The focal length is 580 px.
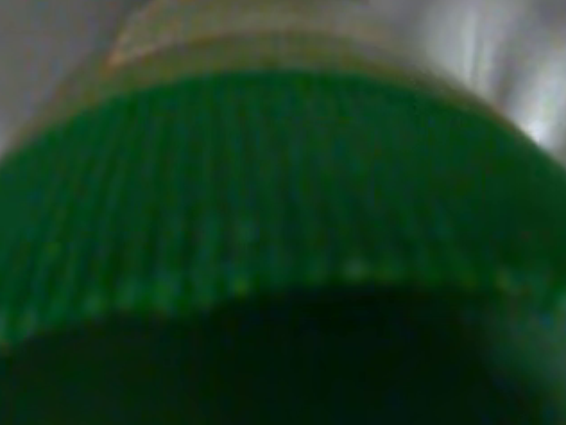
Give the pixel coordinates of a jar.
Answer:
[271, 257]

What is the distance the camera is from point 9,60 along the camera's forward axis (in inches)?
3.89

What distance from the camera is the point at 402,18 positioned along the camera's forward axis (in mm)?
102

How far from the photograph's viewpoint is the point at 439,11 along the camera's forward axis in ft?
0.333

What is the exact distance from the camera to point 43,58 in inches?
3.90

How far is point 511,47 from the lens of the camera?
0.346ft

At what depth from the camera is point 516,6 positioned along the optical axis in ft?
0.335

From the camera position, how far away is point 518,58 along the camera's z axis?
0.350 ft

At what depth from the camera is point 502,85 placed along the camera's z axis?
0.357 ft
